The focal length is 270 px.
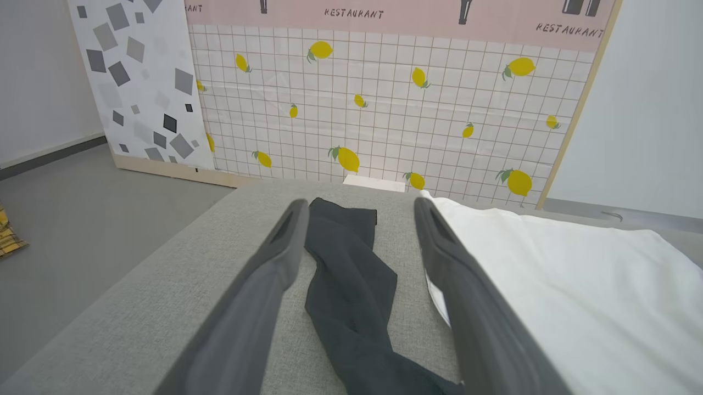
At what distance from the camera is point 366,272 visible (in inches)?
11.08

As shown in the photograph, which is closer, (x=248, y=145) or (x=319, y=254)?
(x=319, y=254)

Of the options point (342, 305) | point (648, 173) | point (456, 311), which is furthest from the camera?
point (648, 173)

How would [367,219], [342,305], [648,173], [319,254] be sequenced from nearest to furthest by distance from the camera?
[342,305], [319,254], [367,219], [648,173]

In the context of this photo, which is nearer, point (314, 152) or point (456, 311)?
point (456, 311)

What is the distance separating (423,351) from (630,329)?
0.201 metres

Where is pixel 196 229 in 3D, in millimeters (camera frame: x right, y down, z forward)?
(-214, 60, 375)

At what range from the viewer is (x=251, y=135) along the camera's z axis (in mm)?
1042

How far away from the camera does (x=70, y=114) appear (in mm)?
1388

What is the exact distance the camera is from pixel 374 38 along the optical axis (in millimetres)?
806

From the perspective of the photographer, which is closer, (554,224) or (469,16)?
(554,224)

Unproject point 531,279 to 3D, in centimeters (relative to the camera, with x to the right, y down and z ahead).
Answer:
(19.7, 10.1, 28.4)

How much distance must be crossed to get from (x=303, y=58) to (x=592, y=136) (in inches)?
42.32

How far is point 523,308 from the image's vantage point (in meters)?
0.250

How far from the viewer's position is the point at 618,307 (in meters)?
0.255

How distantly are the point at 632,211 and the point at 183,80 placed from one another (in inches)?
72.81

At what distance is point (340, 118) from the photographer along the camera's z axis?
93.7 cm

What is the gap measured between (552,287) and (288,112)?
898 mm

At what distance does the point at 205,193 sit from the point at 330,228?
1.024 metres

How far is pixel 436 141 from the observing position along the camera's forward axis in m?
0.905

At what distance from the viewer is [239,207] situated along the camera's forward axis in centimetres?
42.4

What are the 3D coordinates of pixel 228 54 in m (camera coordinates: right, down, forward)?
(-0.416, -0.455, 0.916)

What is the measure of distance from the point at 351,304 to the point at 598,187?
126.2 centimetres
